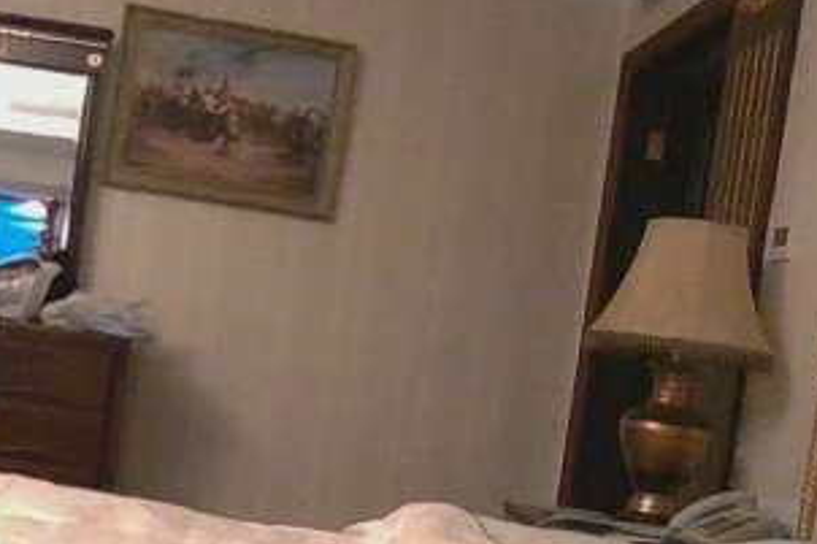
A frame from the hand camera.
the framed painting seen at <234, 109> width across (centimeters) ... 82.2
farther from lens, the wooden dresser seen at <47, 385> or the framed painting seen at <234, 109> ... framed painting
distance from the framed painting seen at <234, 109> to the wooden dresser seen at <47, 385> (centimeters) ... 122.7
